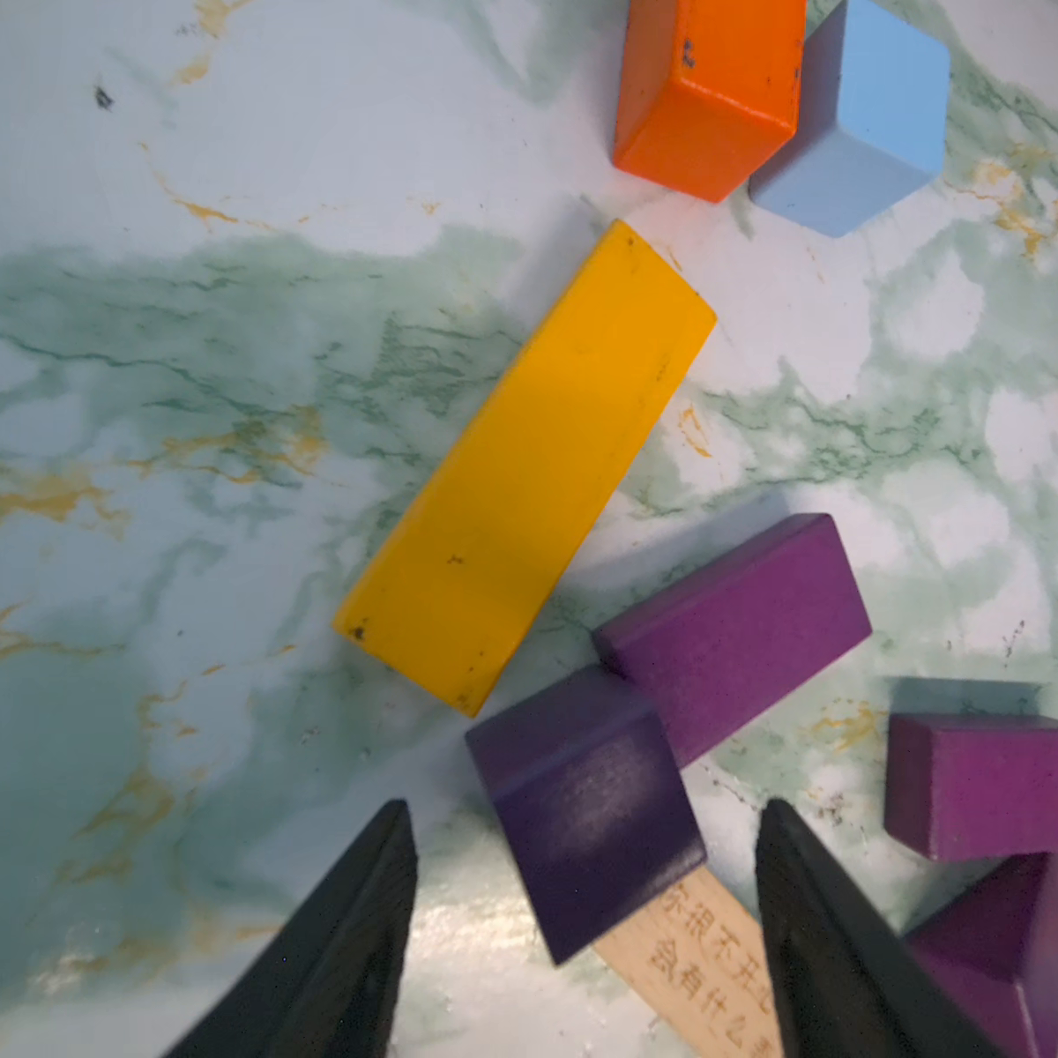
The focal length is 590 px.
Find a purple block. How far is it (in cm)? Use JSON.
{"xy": [573, 755], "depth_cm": 9.9}
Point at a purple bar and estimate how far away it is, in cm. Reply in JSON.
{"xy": [990, 780], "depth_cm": 15.1}
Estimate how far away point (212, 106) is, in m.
0.11
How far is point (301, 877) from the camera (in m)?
0.11
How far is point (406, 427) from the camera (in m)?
0.12
